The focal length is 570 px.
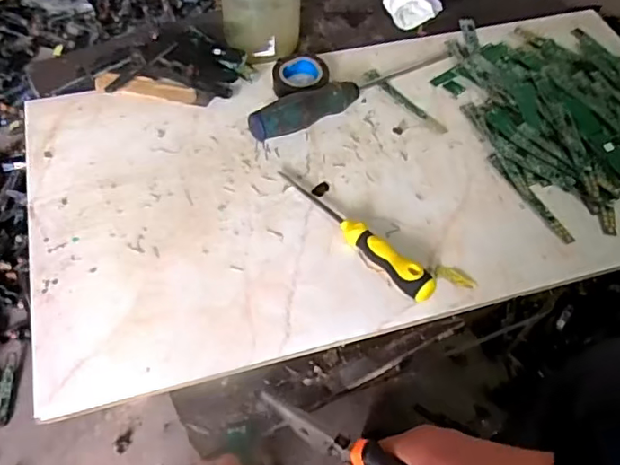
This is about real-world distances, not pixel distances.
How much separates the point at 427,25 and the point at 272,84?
0.629 feet

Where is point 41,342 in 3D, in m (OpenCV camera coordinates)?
(-0.176, 0.072, 0.374)

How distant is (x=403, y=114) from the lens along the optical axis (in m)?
0.51

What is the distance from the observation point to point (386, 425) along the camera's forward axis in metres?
0.80

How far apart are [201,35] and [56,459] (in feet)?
1.89

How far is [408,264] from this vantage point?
0.40 metres

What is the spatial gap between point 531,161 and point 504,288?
125 millimetres

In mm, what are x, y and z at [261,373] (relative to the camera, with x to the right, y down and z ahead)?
(-33, 95, 380)

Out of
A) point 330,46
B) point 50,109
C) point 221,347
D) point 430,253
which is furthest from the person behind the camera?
point 330,46

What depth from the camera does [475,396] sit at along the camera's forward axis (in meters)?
0.80

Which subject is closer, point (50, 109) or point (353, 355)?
point (353, 355)

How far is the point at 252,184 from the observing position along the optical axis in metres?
0.46

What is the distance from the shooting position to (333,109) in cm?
49.0

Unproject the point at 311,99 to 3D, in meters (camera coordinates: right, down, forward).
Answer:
(0.001, -0.111, 0.475)

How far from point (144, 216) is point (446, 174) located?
9.72 inches

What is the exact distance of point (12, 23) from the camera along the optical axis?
1.14 m

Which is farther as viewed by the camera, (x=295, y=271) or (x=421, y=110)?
(x=421, y=110)

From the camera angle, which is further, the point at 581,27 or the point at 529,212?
the point at 581,27

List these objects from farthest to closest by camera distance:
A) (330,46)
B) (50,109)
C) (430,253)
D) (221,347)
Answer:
(330,46) > (50,109) > (430,253) > (221,347)

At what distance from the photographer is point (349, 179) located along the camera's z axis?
1.530 ft

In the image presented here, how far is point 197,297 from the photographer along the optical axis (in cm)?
40.0

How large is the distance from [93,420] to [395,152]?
56.0 centimetres

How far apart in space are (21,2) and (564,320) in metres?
1.21
